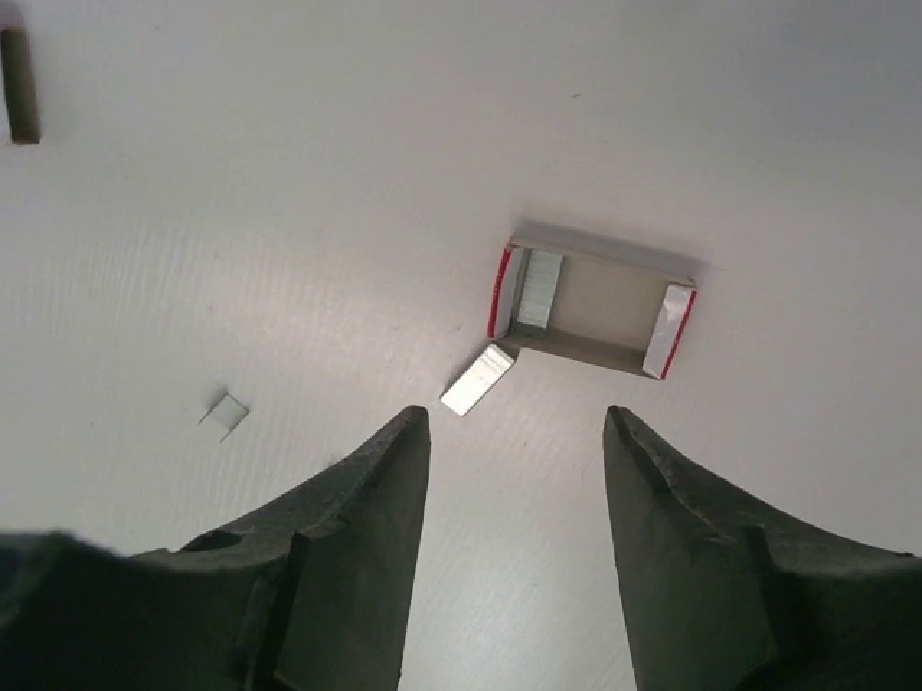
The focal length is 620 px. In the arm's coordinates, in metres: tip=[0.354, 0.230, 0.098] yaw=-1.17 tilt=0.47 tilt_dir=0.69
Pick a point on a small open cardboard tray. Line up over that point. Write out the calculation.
Small open cardboard tray: at (598, 305)
Where the gripper would land: (550, 291)
Error right in the image ≈ 0.018 m
Error up in the image ≈ -0.004 m
Image right, in the arm's axes = (cos(yaw), sin(yaw)) = (cos(-1.17), sin(-1.17)) = (0.390, -0.921)
Image up, in the arm's axes = (-sin(yaw), cos(yaw)) = (0.921, 0.390)
Move = error right * image right + error up * image up = 0.018 * (0.390, -0.921) + (-0.004) * (0.921, 0.390) = (0.003, -0.018) m
Target = tip + move = (0.354, 0.230) + (0.003, -0.018) = (0.357, 0.212) m
Distance to move = sqrt(0.003^2 + (-0.018)^2) = 0.018 m
Lined up already (within 0.02 m)? 0.018 < 0.02, so yes
